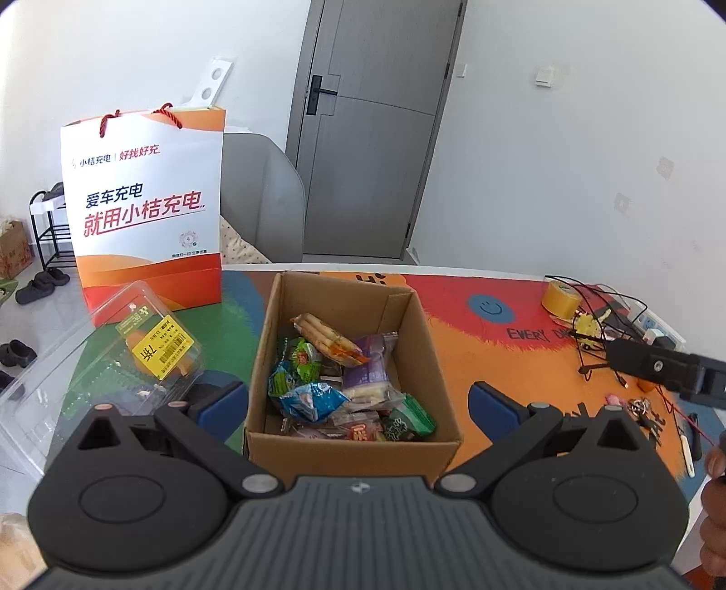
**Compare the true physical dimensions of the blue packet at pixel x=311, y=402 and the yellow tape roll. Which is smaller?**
blue packet

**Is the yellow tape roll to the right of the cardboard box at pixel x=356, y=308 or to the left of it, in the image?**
right

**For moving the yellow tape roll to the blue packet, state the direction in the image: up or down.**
down

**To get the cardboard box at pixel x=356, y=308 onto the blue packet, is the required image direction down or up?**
down

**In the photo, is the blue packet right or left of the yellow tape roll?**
left

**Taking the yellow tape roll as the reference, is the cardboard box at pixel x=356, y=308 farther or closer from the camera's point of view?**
closer

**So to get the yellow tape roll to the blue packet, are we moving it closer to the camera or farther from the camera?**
closer

